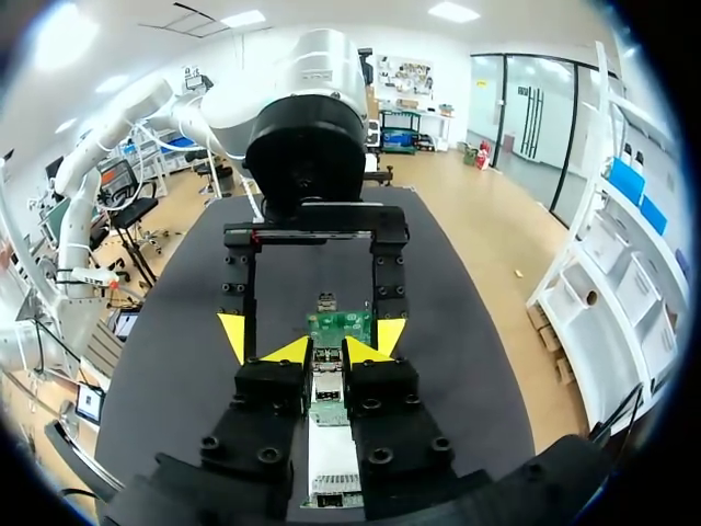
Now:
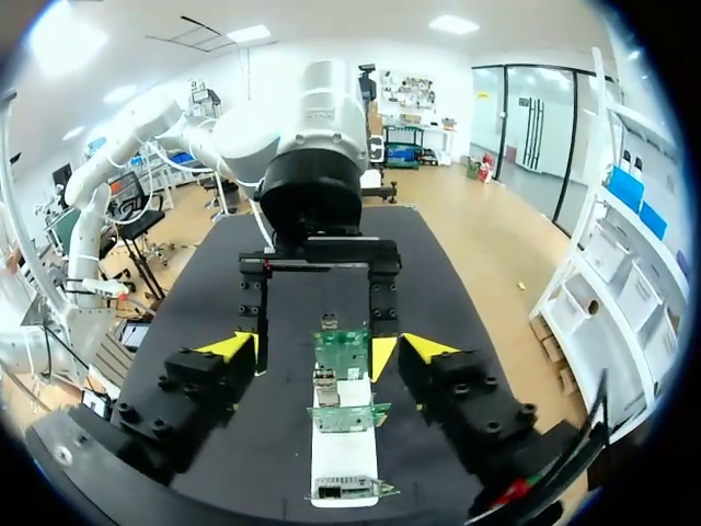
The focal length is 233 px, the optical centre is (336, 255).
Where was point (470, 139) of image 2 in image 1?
[467, 126]
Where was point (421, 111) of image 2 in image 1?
[418, 96]
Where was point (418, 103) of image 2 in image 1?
[416, 89]
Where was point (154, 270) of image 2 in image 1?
[148, 258]
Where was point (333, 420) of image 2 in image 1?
[331, 414]
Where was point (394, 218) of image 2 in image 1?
[393, 198]
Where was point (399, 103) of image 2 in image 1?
[396, 88]
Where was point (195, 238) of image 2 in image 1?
[188, 224]
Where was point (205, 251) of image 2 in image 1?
[195, 235]
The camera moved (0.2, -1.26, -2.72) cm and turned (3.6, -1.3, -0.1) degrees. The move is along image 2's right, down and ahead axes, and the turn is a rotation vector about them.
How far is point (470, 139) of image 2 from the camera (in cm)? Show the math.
Match in image 1: (467, 126)
Lens distortion: too large to triangulate
Estimated depth ≈ 357.8 cm
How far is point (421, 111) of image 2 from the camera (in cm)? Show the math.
Match in image 1: (418, 96)
Lens distortion: too large to triangulate
Estimated depth ≈ 328.2 cm
